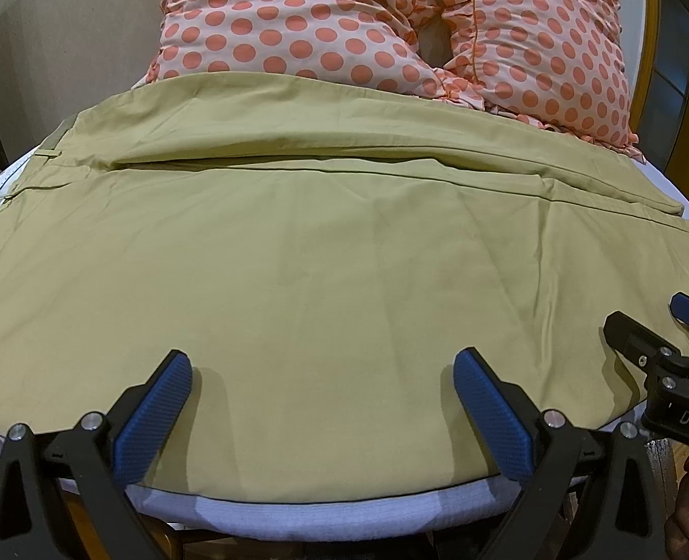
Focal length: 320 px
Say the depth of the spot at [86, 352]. Roughly 10.3 centimeters from the viewpoint.
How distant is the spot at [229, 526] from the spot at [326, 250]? Just about 12.7 centimeters.
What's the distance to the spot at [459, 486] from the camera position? Roughly 8.2 centimeters from the viewpoint.
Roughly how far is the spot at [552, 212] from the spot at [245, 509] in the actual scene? Looks like 25.5 centimeters.
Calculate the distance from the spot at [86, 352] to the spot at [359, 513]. It's about 12.9 centimeters.
